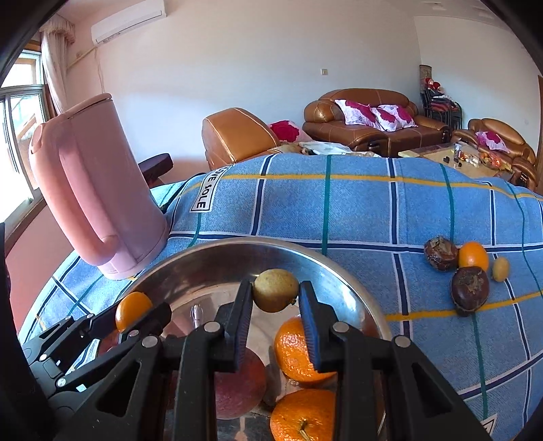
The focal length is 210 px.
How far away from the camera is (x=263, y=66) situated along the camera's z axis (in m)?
1.753

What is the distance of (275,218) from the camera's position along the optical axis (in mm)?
238

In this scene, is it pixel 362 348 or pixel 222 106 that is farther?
pixel 222 106

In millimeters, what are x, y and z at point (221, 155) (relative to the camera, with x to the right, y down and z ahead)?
(-314, -468, 1166)

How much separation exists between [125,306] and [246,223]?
160 mm

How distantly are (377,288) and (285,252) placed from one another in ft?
0.299

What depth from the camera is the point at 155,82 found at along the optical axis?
1.433 m

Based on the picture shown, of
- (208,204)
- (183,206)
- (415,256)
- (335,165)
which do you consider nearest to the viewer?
(415,256)

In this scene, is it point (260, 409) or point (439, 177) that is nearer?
point (260, 409)

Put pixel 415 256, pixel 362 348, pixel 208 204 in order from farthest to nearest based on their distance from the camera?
pixel 208 204
pixel 415 256
pixel 362 348

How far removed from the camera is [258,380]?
9.5 cm

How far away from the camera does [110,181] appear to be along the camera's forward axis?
0.577ft

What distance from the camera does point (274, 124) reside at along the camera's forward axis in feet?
5.638

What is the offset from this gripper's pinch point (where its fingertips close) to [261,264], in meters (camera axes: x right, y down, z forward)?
(-0.013, -0.009, 0.057)

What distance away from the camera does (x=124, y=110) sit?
1443mm

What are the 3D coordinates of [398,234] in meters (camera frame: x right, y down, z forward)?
(0.135, 0.001, 0.198)

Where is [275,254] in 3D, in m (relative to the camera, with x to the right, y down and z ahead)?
(0.001, 0.018, 0.178)

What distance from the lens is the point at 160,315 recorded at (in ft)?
0.417

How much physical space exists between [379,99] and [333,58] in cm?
82.9

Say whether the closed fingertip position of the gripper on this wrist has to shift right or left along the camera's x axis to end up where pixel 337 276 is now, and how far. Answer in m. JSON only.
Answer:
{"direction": "right", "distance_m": 0.045}

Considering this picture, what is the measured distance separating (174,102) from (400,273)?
2.320m

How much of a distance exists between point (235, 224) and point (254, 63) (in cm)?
235.2

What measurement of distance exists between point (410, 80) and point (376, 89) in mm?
1075

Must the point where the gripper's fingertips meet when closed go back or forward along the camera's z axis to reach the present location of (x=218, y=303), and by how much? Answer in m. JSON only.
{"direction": "forward", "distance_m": 0.052}

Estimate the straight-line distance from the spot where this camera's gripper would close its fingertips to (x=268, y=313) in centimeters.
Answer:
4.9

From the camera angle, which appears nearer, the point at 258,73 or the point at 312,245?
the point at 312,245

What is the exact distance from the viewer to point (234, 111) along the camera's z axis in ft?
3.727
